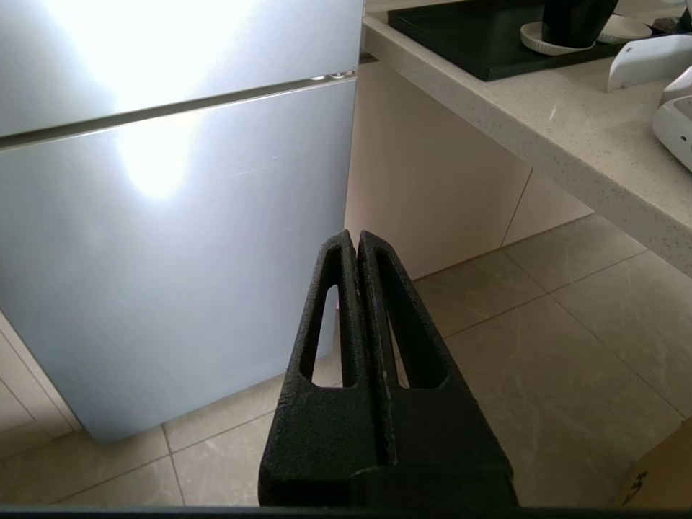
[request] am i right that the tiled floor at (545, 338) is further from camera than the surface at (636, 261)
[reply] Nope
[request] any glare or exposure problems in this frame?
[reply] Yes, there's a bright, washed-out reflection on the upper part of the metal door at left.
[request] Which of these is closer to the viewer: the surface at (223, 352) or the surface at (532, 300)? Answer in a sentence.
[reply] The surface at (223, 352) sits closer.
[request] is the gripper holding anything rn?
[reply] No, nothing
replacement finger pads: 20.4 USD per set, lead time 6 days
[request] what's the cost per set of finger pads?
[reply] A set of finger pads costs 20.4 USD.
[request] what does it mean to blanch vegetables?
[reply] Boil briefly, then chill in ice water
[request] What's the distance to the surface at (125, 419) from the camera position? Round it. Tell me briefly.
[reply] Approximately 102 cm.
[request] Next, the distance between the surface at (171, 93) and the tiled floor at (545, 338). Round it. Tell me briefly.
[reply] Just about 122 cm.
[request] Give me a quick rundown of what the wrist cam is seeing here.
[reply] The view is of a kitchen, with a silver fridge on the left and a pale speckled countertop on the upper right. Black gripper fingers point forward in the middle, above a tiled floor. Part of a brown cardboard-looking item shows in the bottom right corner, and there are a few dark and white items on the counter.
